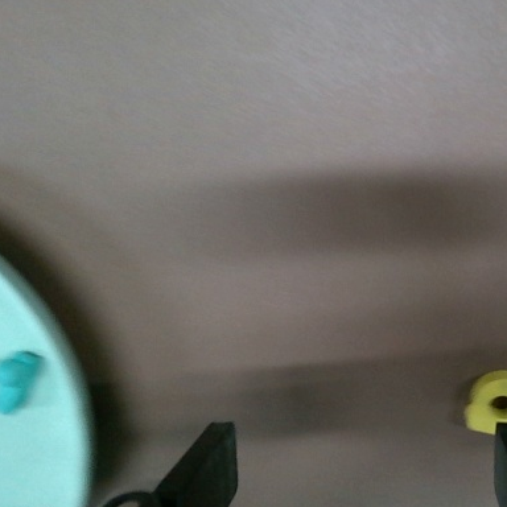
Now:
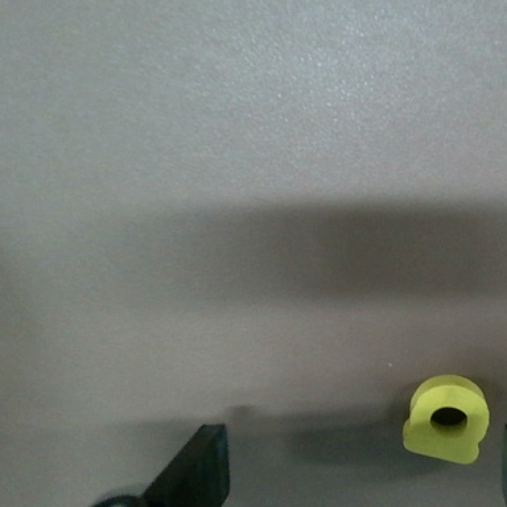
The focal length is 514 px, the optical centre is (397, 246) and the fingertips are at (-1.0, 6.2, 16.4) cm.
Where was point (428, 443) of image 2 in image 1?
[486, 423]
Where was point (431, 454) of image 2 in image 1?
[489, 432]
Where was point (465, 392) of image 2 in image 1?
out of view
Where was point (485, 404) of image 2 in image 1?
out of view
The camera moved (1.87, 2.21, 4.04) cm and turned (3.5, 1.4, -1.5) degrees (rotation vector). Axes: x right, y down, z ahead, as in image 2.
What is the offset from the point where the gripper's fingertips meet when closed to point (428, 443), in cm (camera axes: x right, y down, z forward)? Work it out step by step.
In image 1: (486, 423)
Lens distortion: small
Without the rotation = (486, 423) rotated by (-3.5, -1.4, 1.5) degrees = (470, 460)
Parallax in x = 470 - 428 = 42 px
Pixels from centre = 470 - 397 = 73 px
Depth = (focal length * move right - pixels from centre * move ahead) / parallax = (514 * 1.87 - 73 * 4.04) / 42 = (961.18 - 294.92) / 42 = 666.26 / 42 = 15.9 cm
Right of the camera = (x - centre x) * depth / focal length = (428 - 397) * 15.9 / 514 = 1.0 cm
Down from the camera = (y - centre y) * depth / focal length = (443 - 246) * 15.9 / 514 = 6.1 cm
Offset = (right, down, depth) - fingertips = (1.0, 6.1, 15.9) - (-1.0, 6.2, 16.4) = (2.0, -0.1, -0.5) cm
Would the fingertips close on that exact spot? yes
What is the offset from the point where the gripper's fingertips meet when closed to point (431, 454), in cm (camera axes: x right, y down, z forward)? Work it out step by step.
In image 1: (489, 432)
Lens distortion: small
Without the rotation = (489, 432) rotated by (-3.5, -1.4, 1.5) degrees = (473, 470)
Parallax in x = 473 - 431 = 42 px
Pixels from centre = 473 - 397 = 76 px
Depth = (focal length * move right - pixels from centre * move ahead) / parallax = (514 * 1.87 - 76 * 4.04) / 42 = (961.18 - 307.04) / 42 = 654.14 / 42 = 15.6 cm
Right of the camera = (x - centre x) * depth / focal length = (431 - 397) * 15.6 / 514 = 1.0 cm
Down from the camera = (y - centre y) * depth / focal length = (454 - 246) * 15.6 / 514 = 6.3 cm
Offset = (right, down, depth) - fingertips = (1.0, 6.3, 15.6) - (-1.0, 6.2, 16.4) = (2.0, 0.1, -0.8) cm
Would the fingertips close on that exact spot? maybe
